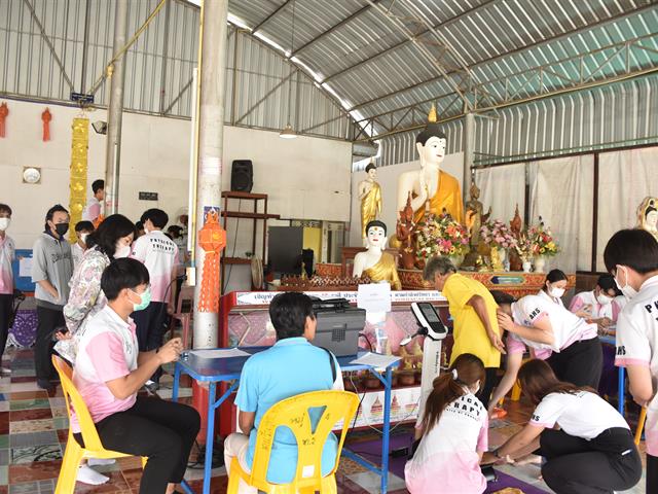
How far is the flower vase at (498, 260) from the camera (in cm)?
717.6
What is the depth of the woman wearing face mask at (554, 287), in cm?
431.6
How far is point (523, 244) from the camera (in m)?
7.293
